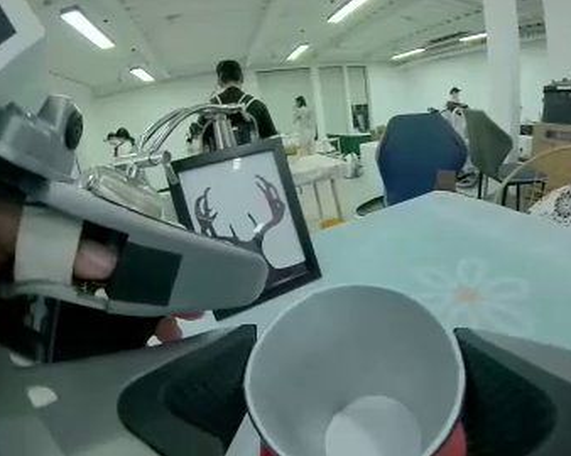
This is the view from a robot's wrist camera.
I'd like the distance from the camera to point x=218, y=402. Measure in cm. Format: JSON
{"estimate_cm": 7.4}
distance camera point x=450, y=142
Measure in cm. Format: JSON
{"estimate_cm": 91.9}
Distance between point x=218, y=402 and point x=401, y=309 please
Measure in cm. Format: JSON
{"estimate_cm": 7.0}
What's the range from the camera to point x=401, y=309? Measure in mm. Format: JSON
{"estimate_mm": 88}
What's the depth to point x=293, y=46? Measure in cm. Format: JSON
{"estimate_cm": 443.8}
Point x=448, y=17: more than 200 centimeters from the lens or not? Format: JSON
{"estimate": true}
